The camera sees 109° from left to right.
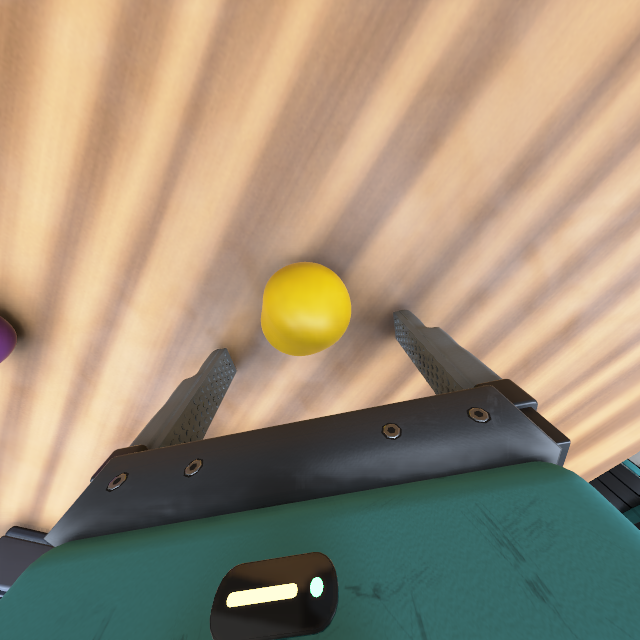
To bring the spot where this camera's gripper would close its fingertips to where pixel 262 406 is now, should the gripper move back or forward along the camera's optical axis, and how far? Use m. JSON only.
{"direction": "forward", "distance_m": 0.021}

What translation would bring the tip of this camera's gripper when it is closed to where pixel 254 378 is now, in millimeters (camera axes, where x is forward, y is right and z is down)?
(11, -41, 27)

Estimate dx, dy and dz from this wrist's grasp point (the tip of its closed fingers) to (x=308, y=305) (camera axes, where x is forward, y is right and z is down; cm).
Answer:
(-5.5, 0.1, -2.1)

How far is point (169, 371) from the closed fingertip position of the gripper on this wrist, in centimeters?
10.2

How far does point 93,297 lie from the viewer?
5.34 inches

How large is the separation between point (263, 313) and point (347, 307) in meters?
0.042

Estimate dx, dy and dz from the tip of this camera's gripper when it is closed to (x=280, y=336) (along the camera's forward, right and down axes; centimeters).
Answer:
(-4.5, -1.3, -0.7)

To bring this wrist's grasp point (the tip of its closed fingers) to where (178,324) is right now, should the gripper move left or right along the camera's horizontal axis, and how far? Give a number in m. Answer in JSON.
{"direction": "left", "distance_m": 0.084}

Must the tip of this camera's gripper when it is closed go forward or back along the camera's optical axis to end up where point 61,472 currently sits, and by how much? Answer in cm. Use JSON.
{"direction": "forward", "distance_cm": 4.3}

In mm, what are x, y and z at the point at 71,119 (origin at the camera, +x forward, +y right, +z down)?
(103, -113, -91)

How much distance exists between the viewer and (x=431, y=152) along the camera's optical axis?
0.369 feet

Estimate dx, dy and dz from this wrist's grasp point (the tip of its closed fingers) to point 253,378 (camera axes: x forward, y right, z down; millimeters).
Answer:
(11, -42, 27)

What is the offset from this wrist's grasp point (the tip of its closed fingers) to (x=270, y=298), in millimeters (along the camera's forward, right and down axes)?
(-51, -16, -25)

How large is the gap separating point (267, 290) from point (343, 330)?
4.1 centimetres

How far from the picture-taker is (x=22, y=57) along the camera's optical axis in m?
0.095

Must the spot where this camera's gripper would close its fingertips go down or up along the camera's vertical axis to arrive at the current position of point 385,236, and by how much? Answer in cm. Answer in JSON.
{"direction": "up", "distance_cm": 6.2}

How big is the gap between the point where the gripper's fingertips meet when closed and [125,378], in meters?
0.134

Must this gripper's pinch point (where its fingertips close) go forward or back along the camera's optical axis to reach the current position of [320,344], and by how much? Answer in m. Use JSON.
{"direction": "back", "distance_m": 0.047}

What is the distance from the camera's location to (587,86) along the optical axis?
0.343 ft

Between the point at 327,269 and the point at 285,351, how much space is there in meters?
0.047
